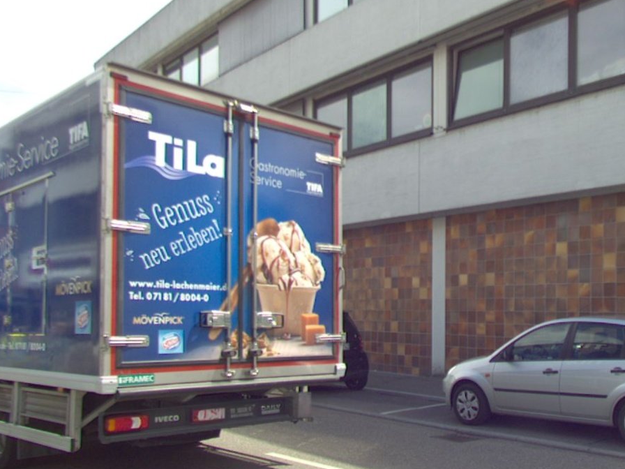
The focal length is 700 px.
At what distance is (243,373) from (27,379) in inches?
94.0

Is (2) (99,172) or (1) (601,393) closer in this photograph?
(2) (99,172)

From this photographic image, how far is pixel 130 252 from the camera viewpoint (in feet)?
16.1

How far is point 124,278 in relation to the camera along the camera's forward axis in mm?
4939

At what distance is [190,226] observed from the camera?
184 inches

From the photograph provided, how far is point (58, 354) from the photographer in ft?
18.7

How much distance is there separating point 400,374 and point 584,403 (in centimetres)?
304

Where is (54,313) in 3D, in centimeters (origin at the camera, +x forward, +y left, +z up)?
(579, 201, -62)

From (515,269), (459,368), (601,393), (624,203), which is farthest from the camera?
(515,269)

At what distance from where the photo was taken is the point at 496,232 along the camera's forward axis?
1358 cm

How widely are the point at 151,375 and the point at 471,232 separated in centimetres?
1050

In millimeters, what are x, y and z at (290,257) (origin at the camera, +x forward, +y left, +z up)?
(5260, 154, -175)

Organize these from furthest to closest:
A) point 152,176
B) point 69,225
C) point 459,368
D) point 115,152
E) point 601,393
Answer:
point 459,368, point 601,393, point 69,225, point 115,152, point 152,176

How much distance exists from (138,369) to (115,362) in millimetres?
419

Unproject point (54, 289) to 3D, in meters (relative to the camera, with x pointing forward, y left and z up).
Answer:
(5.81, 2.01, -0.43)

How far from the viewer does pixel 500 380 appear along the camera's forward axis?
28.4ft

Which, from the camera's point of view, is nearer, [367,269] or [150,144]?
[150,144]

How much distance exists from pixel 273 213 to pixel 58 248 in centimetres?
182

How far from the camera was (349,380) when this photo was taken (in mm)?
5599

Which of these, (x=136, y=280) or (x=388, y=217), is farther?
(x=388, y=217)

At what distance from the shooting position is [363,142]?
5928 mm

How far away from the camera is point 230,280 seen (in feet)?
16.1

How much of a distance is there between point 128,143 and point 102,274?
36.2 inches
